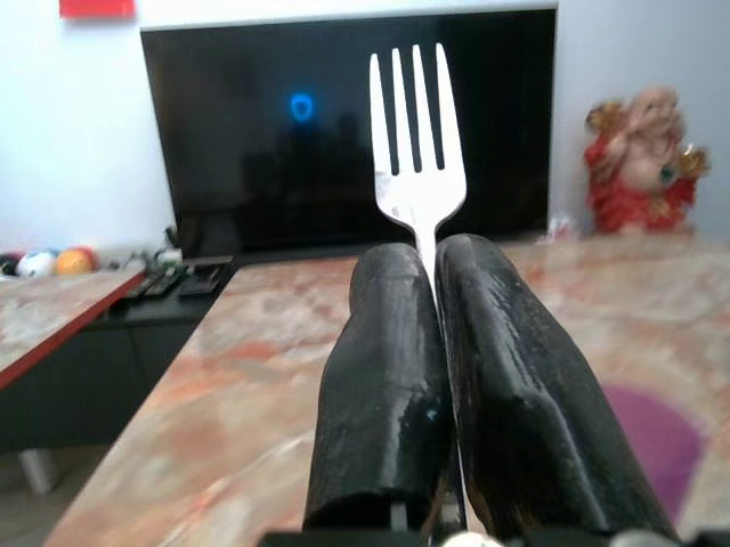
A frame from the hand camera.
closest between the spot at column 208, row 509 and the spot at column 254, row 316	spot at column 208, row 509
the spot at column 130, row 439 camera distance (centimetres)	39.4
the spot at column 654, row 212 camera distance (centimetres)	128.2
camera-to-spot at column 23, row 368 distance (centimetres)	55.4
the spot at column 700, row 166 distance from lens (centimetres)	125.6
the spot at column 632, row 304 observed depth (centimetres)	58.2
